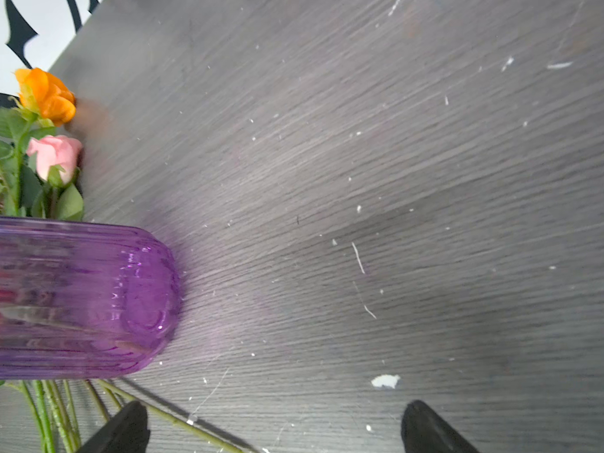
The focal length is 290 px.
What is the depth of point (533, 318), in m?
0.11
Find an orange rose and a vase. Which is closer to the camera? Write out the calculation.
Orange rose: pixel (48, 100), depth ≈ 38.0 cm
Vase: pixel (10, 298), depth ≈ 15.8 cm
Depths: 15.8 < 38.0
Answer: vase
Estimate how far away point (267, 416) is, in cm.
16.8
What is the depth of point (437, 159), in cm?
13.9
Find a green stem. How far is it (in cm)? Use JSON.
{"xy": [201, 432], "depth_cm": 19.1}
